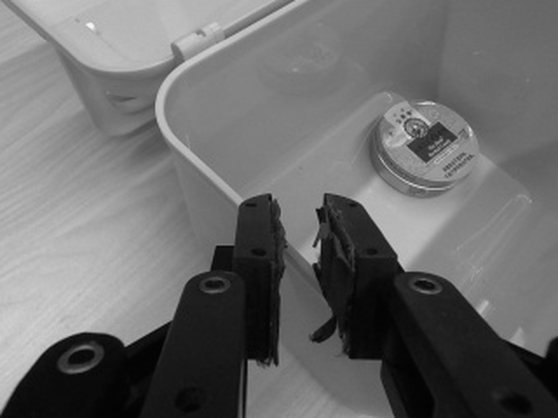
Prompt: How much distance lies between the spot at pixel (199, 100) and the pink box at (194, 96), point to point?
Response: 0.004 metres.

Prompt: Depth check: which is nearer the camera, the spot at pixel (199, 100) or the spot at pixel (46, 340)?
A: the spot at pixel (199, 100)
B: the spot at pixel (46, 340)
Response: A

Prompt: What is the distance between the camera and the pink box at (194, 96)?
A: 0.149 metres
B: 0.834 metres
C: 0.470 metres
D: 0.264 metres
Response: A

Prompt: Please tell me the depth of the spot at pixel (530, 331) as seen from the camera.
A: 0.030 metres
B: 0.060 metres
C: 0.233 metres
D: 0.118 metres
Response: C

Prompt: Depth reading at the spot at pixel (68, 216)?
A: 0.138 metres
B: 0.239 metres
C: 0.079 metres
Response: B

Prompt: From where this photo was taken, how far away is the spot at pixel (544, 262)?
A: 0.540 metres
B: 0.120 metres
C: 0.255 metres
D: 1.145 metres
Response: C

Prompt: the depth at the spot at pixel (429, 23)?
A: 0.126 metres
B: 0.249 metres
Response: B

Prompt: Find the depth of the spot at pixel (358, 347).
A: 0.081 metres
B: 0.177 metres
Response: A

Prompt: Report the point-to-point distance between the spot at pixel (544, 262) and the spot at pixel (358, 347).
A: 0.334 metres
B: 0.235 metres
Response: B

